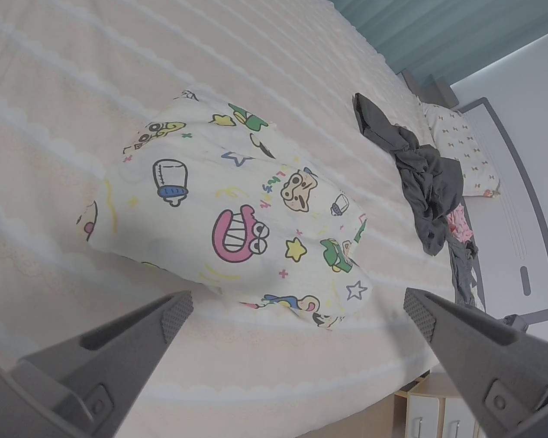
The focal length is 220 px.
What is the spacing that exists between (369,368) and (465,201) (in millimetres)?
1342

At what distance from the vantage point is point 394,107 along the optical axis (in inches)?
28.94

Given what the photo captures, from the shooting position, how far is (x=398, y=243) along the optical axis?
441mm

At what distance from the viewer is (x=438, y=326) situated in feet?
0.223

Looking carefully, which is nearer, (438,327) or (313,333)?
(438,327)

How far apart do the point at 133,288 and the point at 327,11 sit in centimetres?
109.0

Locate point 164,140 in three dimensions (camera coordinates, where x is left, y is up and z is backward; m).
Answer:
(0.083, 0.056, -0.153)

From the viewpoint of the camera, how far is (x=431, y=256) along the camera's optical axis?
55.8 cm

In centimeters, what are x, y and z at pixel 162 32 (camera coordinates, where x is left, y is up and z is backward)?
(15.9, 24.3, -22.4)

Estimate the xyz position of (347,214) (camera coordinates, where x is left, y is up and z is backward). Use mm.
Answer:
(-92, 4, -273)

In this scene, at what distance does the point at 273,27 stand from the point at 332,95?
20.7 centimetres

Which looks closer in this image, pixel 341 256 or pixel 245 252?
pixel 245 252

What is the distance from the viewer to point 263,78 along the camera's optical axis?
0.318 m

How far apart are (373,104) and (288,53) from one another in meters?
0.248

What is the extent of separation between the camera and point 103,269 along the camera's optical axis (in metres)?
0.152

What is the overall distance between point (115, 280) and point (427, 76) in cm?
215.8

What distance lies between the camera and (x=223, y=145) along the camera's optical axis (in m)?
0.178

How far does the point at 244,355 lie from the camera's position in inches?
7.90

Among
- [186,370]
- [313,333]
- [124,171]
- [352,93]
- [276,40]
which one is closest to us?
[124,171]

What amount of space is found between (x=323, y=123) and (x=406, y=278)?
1.191ft

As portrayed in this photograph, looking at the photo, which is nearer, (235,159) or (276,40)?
(235,159)

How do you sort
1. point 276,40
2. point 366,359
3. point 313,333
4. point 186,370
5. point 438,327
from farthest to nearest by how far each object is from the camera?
point 276,40 → point 366,359 → point 313,333 → point 186,370 → point 438,327

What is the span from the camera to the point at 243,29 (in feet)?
1.055
